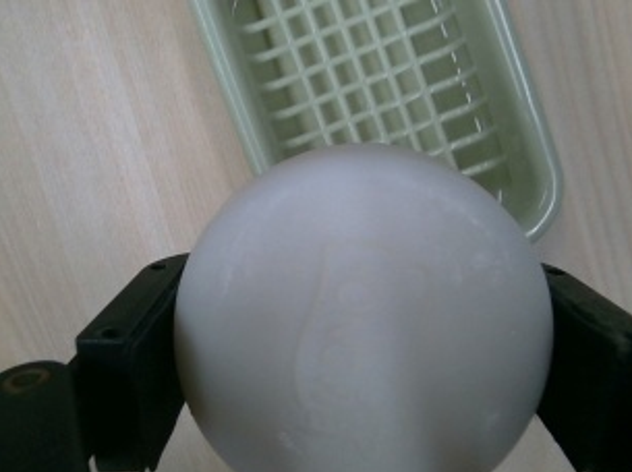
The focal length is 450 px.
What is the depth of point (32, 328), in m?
0.17
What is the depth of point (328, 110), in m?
0.15
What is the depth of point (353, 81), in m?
0.14
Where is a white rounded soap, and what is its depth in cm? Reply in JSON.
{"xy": [363, 307], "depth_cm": 6.5}
